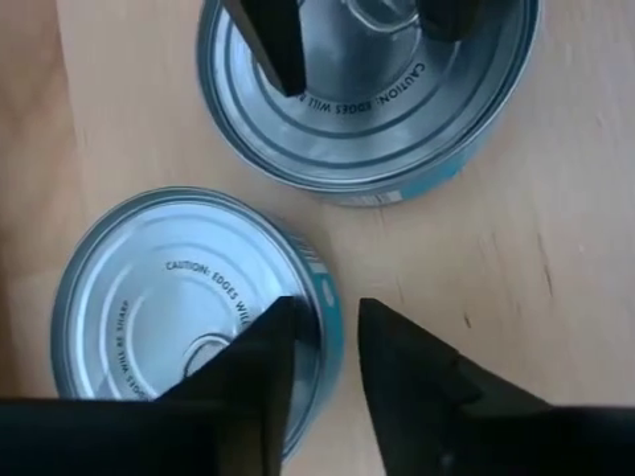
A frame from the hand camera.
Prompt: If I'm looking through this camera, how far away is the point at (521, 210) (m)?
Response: about 0.122 m

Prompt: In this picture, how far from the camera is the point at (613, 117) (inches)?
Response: about 4.6 in

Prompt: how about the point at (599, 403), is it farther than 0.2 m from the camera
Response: no

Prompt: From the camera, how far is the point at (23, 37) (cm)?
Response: about 17.1 cm

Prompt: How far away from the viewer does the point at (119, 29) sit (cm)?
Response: about 15.9 cm

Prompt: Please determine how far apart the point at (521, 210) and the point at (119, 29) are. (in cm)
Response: about 15.5 cm

